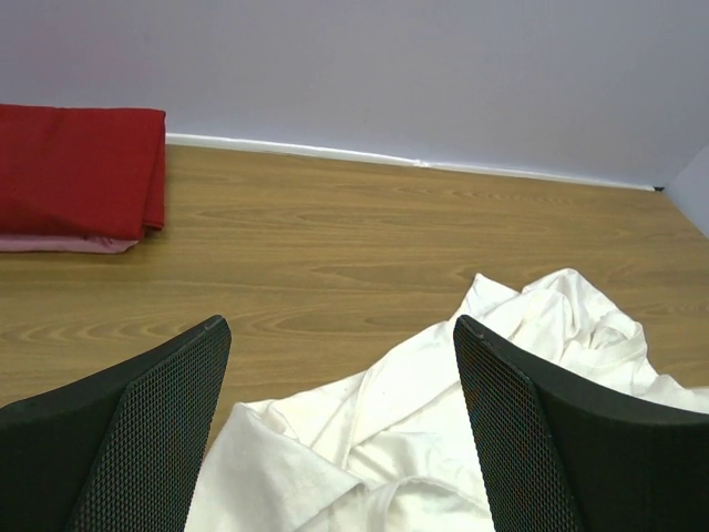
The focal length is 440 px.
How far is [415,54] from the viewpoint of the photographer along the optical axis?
0.607 metres

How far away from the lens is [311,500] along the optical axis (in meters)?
0.271

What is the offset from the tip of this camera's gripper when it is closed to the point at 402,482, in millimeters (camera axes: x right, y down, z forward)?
(38, 130, 155)

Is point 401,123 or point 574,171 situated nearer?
point 401,123

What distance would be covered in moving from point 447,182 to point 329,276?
1.005ft

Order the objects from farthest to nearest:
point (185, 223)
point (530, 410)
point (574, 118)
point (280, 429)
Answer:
point (574, 118)
point (185, 223)
point (280, 429)
point (530, 410)

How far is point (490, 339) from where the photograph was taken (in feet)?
0.384

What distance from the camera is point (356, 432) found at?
0.369m

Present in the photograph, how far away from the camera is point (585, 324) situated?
51.1cm

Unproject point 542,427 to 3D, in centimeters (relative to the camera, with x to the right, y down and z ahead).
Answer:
(3.4, 2.9, 8.0)

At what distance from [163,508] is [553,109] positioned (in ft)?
2.572

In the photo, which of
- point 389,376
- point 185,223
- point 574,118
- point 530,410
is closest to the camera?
point 530,410

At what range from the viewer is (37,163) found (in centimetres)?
44.0

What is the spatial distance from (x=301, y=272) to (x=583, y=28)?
538 mm

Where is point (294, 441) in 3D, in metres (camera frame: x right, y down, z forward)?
(-0.042, 0.113, 0.288)

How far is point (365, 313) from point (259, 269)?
127 mm

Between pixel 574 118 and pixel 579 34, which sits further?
pixel 574 118

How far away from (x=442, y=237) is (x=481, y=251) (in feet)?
0.186

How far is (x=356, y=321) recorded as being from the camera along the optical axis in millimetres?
466

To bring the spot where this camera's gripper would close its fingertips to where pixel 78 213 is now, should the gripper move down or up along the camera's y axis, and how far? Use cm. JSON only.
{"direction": "up", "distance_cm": 7.4}

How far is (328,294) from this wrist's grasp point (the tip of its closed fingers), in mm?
336

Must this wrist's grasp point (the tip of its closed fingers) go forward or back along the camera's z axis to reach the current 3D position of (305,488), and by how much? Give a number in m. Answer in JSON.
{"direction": "forward", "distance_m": 0.124}

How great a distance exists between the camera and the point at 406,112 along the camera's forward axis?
0.670 metres

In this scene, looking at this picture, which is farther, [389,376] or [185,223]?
[185,223]

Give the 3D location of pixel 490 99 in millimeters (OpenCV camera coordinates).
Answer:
(209, -270, 677)

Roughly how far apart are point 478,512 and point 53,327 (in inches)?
15.39

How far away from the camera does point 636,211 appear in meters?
0.789
